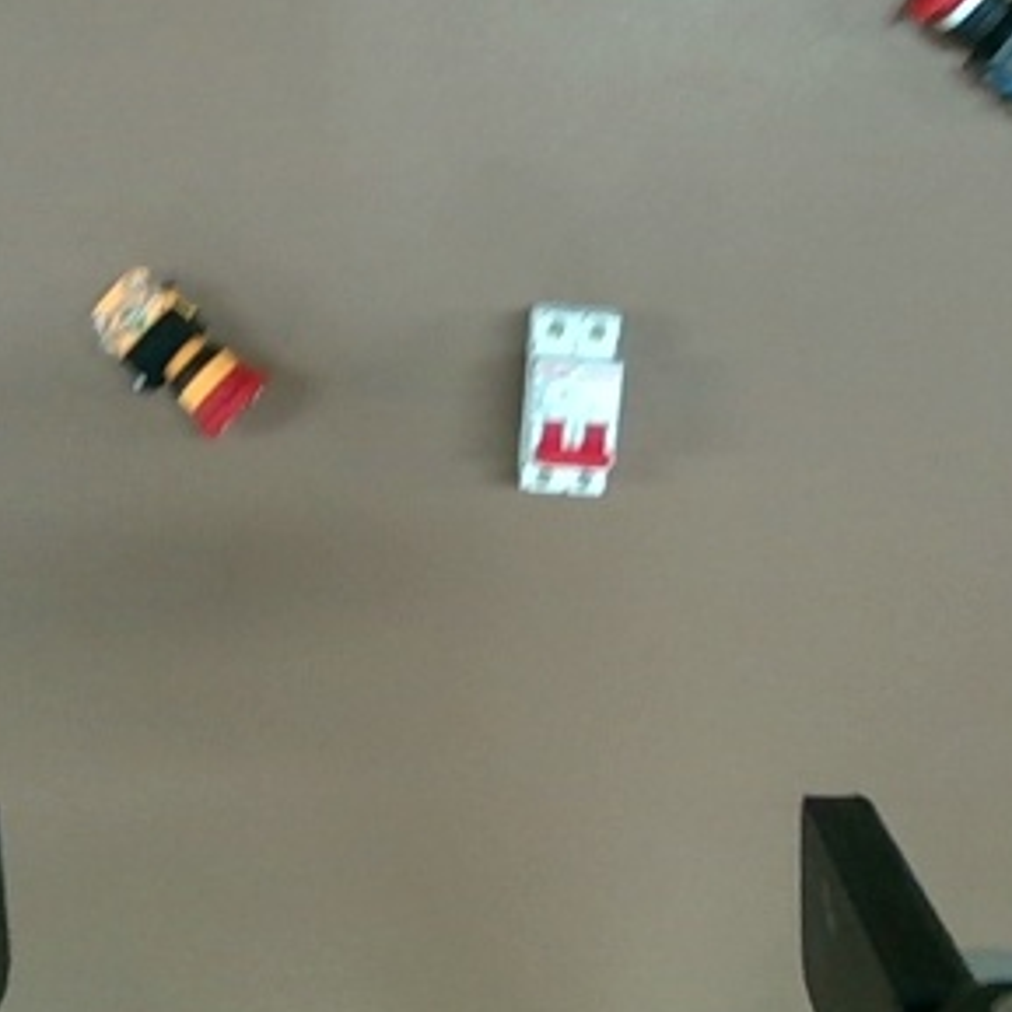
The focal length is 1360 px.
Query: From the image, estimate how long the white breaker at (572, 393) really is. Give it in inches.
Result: 3.1 inches
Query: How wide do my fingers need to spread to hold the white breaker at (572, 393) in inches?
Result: 1.5 inches
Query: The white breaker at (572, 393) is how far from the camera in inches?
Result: 21.9 inches
